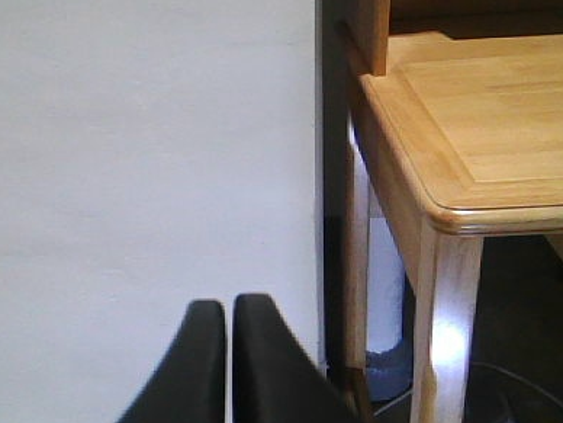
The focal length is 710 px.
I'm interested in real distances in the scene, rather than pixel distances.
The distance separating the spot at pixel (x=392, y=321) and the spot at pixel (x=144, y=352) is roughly 510 mm.
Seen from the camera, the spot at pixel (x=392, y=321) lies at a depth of 1317 mm.
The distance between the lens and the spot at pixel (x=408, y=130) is 672 mm.
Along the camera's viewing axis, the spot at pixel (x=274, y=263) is 920 mm out.
